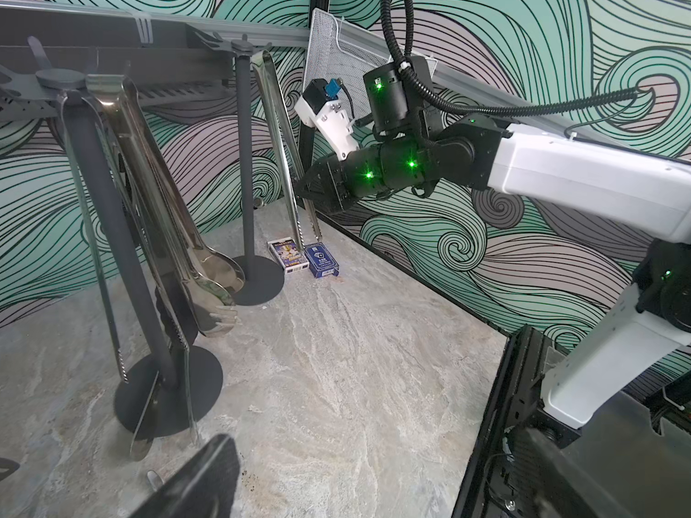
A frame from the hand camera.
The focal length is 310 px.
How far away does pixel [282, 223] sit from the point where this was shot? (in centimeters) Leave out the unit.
84.9
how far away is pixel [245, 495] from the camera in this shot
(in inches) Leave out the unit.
16.4
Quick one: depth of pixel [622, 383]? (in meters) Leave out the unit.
0.326
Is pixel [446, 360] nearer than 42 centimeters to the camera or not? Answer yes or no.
No
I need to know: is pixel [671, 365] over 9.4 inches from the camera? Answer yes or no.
Yes
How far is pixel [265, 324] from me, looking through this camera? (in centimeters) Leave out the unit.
61.9
